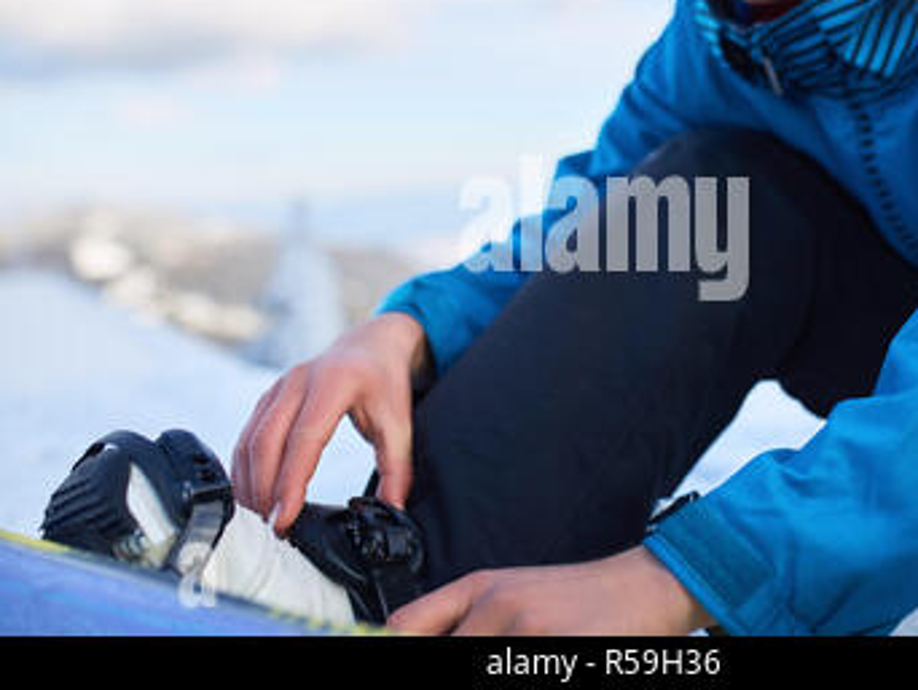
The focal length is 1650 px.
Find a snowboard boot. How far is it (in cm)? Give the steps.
Pixel: (232, 538)
Edge pixels: (63, 484), (417, 583)
Apparent size = sqrt((417 - 63)^2 + (583 - 484)^2) = 368 px
True size: about 27.0 cm
Depth = focal length * true size / apparent size = 1650 * 27.0 / 368 = 121.1 cm
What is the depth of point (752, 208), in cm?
158.5
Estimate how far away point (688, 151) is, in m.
1.609
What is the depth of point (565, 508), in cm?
142.3
